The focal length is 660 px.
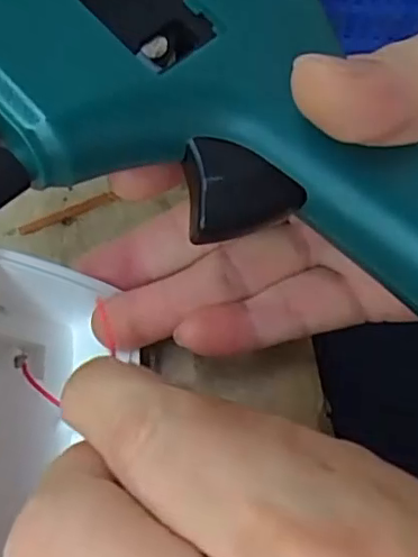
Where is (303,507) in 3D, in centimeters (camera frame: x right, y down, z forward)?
(1.4, 3.4, 10.0)

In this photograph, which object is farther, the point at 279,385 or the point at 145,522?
the point at 279,385

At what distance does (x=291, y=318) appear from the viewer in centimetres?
18.0

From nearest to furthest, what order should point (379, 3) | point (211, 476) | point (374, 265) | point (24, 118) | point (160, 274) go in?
point (211, 476)
point (24, 118)
point (374, 265)
point (160, 274)
point (379, 3)

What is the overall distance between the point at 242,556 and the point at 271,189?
0.267 feet

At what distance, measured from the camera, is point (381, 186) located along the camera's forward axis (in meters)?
0.157

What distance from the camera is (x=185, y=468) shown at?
109mm

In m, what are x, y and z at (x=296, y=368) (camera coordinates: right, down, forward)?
(0.026, 0.027, 0.200)

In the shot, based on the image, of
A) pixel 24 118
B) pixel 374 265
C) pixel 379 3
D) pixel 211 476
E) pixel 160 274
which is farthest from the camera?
pixel 379 3

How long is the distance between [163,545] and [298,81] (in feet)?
0.296

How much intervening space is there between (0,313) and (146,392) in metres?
0.073

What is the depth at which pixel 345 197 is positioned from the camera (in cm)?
15.8

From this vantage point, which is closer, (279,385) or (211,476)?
(211,476)

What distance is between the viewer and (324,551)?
0.312 feet

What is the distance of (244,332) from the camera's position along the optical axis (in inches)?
7.04

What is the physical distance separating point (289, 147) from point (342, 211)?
0.066 ft

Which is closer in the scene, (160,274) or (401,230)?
(401,230)

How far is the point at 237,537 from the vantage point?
0.101 metres

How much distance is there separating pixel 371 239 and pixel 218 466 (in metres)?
0.075

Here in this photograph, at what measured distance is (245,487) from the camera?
4.09 inches

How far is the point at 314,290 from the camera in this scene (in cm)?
18.1

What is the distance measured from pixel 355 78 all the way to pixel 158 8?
5.6 centimetres

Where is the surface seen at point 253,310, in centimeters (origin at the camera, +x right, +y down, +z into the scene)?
(1.2, 0.9, 18.0)
